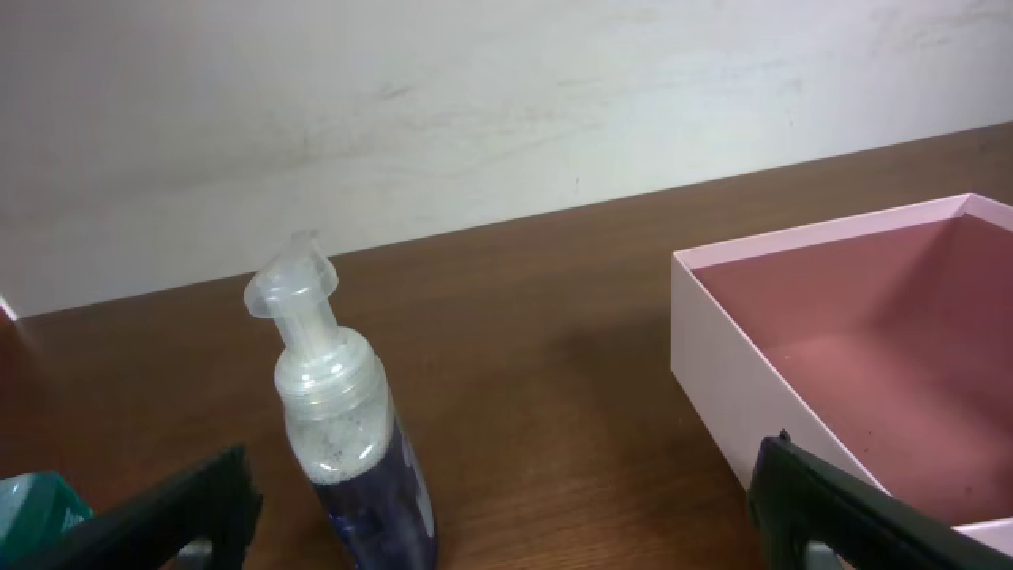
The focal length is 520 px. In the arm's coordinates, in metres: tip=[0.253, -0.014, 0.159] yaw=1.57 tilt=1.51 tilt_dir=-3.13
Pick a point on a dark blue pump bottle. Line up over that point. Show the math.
Dark blue pump bottle: pixel (342, 436)
Spot straight below the gripper: below the image
Error right in the image ≈ -0.075 m
Error up in the image ≈ 0.080 m
Image right, in the arm's axes = (cos(yaw), sin(yaw)) = (cos(1.57), sin(1.57)) = (0.001, 1.000)
Image up, in the arm's axes = (-sin(yaw), cos(yaw)) = (-1.000, 0.001)
Move = error right × image right + error up × image up = -0.075 × (0.001, 1.000) + 0.080 × (-1.000, 0.001) = (-0.080, -0.075) m
Target = tip + move = (0.253, -0.014) + (-0.080, -0.075) = (0.173, -0.089) m
Distance to move = √((-0.080)² + (-0.075)²) = 0.110 m
Lined up already (within 0.02 m)? 0.110 ≥ 0.02, so no
